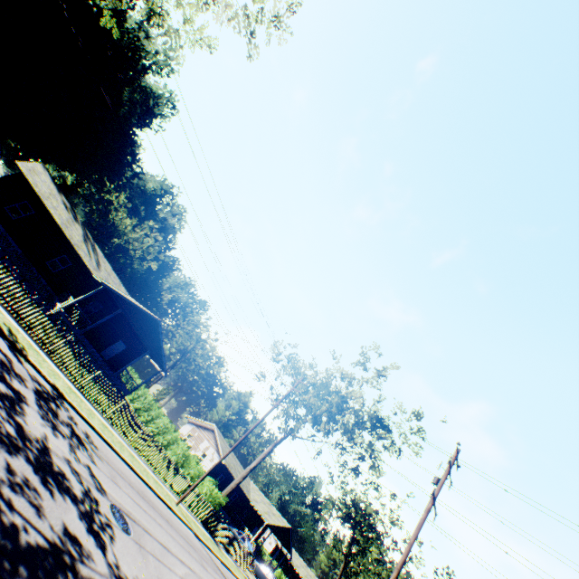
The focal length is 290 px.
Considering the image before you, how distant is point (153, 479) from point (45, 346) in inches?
377

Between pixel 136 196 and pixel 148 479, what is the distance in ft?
263

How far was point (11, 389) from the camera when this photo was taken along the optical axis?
8.05 metres

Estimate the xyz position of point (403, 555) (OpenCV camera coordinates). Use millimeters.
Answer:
(4722, 10956, 11945)

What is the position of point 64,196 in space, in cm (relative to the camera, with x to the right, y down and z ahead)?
(-2275, -938, 2930)

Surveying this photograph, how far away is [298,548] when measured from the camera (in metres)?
77.5

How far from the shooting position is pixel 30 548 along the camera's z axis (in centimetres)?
470

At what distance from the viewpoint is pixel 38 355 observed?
12414 mm

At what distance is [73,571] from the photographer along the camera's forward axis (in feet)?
17.4

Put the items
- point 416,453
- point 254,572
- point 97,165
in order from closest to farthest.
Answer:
point 416,453, point 254,572, point 97,165

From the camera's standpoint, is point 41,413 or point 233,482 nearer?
point 41,413

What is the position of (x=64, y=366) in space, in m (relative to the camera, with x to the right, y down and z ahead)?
(-11.50, 3.96, 14.80)

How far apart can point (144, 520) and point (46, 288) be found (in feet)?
79.0

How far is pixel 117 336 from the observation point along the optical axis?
30562mm

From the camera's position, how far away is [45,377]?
37.6 ft

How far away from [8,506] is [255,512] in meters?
51.5

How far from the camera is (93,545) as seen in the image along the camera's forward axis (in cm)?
650

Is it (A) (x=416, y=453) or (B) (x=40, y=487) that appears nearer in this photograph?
(B) (x=40, y=487)

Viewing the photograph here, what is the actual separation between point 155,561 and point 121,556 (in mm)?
2571

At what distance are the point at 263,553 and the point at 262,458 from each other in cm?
3469

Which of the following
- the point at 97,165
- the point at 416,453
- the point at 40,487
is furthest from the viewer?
the point at 97,165

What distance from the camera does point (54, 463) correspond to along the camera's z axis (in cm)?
742

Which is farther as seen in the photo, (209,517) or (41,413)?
(209,517)
